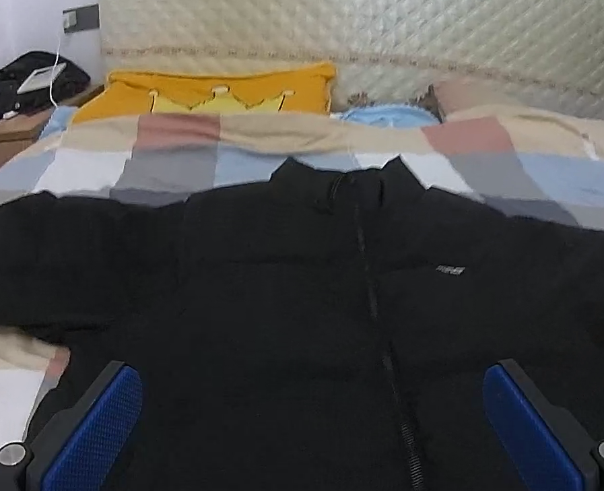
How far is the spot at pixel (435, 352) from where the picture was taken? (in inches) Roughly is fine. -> 14
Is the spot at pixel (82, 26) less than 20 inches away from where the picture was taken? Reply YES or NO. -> NO
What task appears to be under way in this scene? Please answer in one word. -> Folding
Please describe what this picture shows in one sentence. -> A black zip-front jacket is spread out on a bed with a multicoloured checked cover, in front of a cream quilted headboard and a yellow-orange pillow, with two blue-padded gripper fingers at the lower edges of the view.
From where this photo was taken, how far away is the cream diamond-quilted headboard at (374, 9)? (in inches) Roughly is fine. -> 38
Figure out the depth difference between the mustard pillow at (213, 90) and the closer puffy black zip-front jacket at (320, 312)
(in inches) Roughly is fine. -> 21
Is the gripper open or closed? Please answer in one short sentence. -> The gripper is open.
